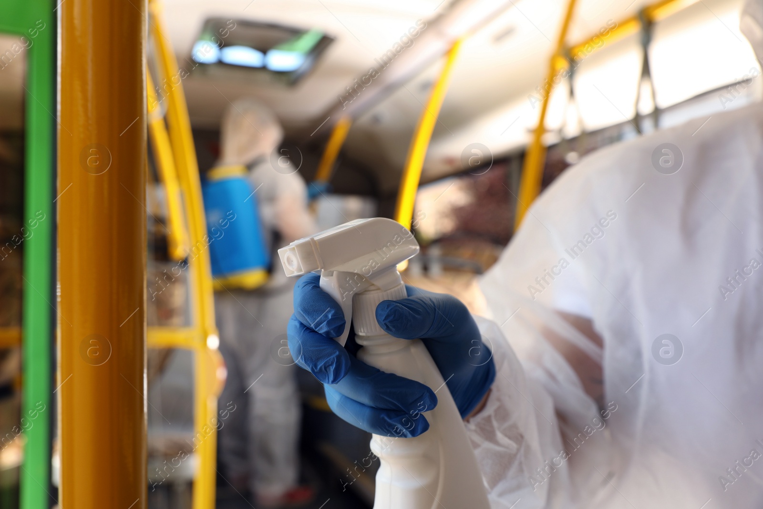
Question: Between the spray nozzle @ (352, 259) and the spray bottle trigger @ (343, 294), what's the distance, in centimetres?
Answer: The distance is about 2.4 cm.

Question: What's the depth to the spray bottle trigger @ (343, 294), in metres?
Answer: 0.390 m.

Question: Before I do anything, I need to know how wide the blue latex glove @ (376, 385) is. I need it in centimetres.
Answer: I'd estimate 10.0 cm.

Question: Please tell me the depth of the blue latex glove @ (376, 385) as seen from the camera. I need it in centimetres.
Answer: The blue latex glove @ (376, 385) sits about 39.0 cm away.

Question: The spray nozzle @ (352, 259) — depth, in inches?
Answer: 15.1 in, roughly.

